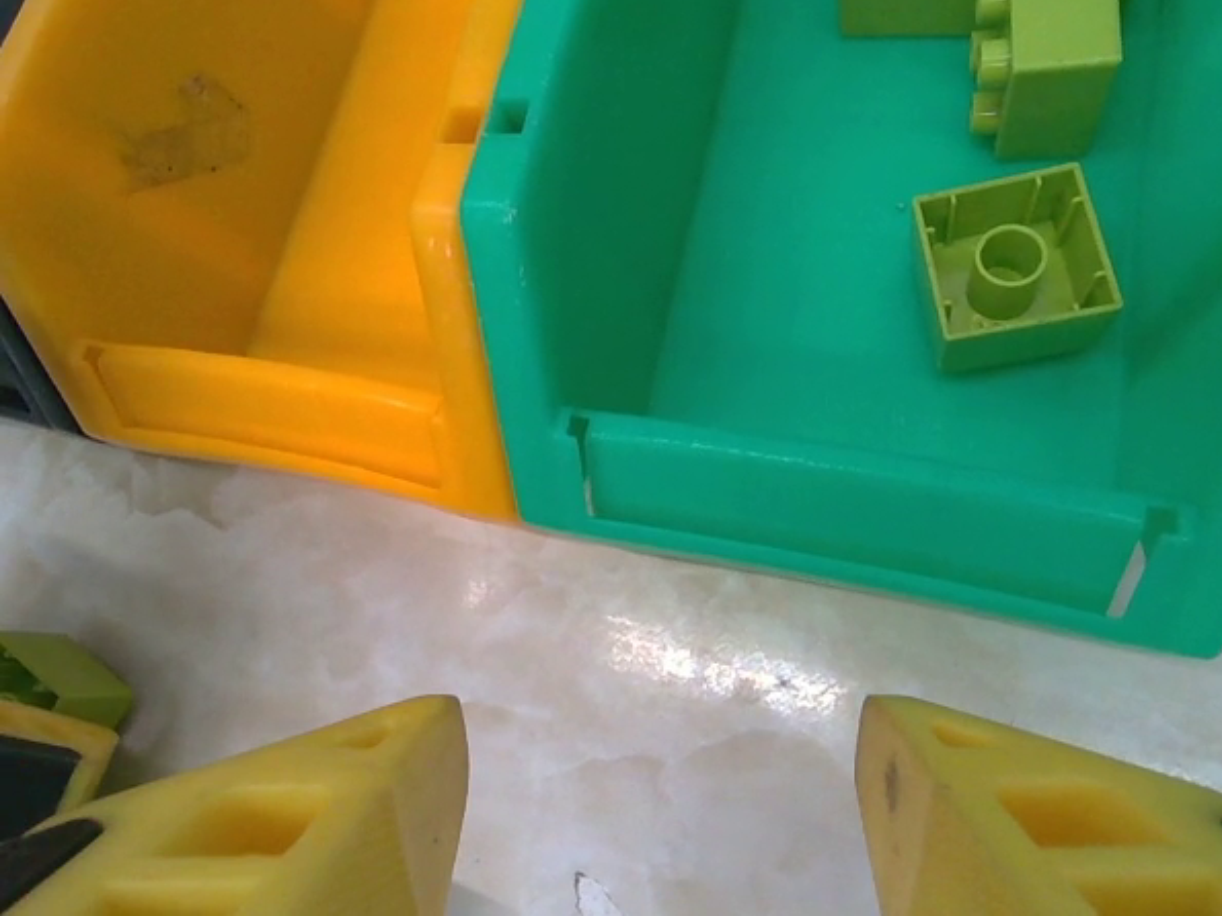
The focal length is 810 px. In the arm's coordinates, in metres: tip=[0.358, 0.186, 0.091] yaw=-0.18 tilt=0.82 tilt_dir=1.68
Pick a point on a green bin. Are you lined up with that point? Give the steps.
Green bin: pixel (822, 516)
Going straight down, the gripper lands at: (774, 722)
Error right in the picture ≈ 0.016 m
Error up in the picture ≈ 0.033 m
Picture right, in the arm's axes = (cos(yaw), sin(yaw)) = (cos(-0.18), sin(-0.18)) = (0.984, -0.179)
Picture up, in the arm's axes = (-sin(yaw), cos(yaw)) = (0.179, 0.984)
Move = error right × picture right + error up × picture up = 0.016 × (0.984, -0.179) + 0.033 × (0.179, 0.984) = (0.022, 0.030) m
Goal = tip + move = (0.358, 0.186) + (0.022, 0.030) = (0.380, 0.216) m
Distance to move = √(0.022² + 0.030²) = 0.037 m
Lined up (within 0.02 m)? 0.037 ≥ 0.02, so no
